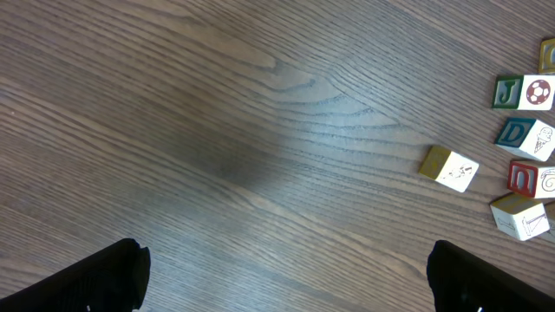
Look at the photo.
Distance, please: fingertips to the animal cube located at 447,167. Roughly 21.8 cm
Is the red-faced cube located at 531,174 left or right of the robot hand? Right
Tell me whether the jaws would still fall short of the red-faced cube located at 531,174 once pushed 30 cm along their axis. True or false? False
